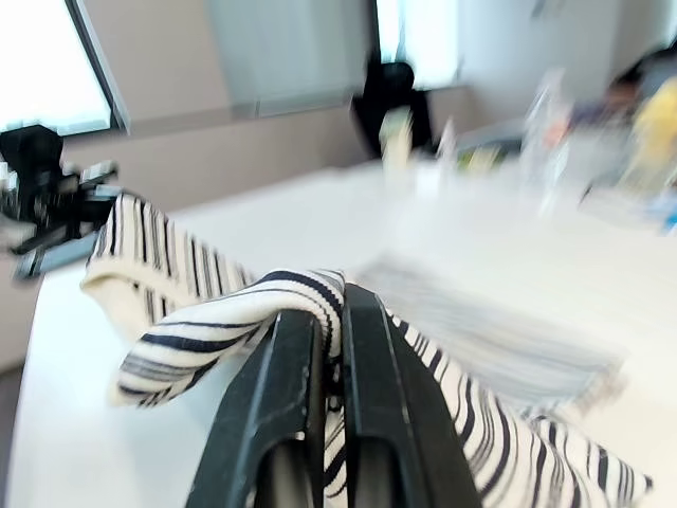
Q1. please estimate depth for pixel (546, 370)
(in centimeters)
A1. approx. 26.6cm

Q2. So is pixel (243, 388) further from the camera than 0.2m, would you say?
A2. no

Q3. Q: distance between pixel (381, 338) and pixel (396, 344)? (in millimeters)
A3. approx. 3mm

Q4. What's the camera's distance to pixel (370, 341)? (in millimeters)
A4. approx. 68mm

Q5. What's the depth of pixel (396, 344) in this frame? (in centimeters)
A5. approx. 6.9cm

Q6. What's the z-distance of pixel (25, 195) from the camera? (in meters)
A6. approx. 0.269m

